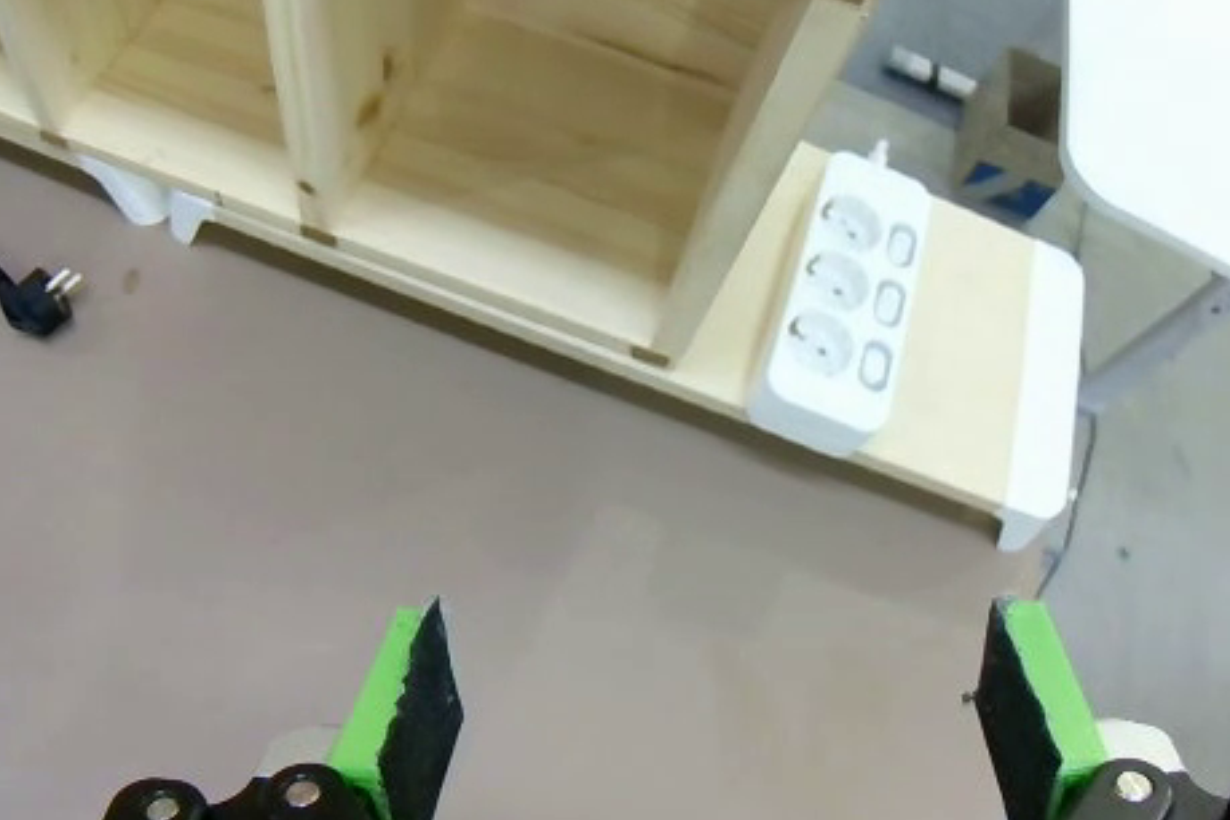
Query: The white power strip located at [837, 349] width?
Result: 6.9 cm
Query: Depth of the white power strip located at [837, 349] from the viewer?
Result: 50.2 cm
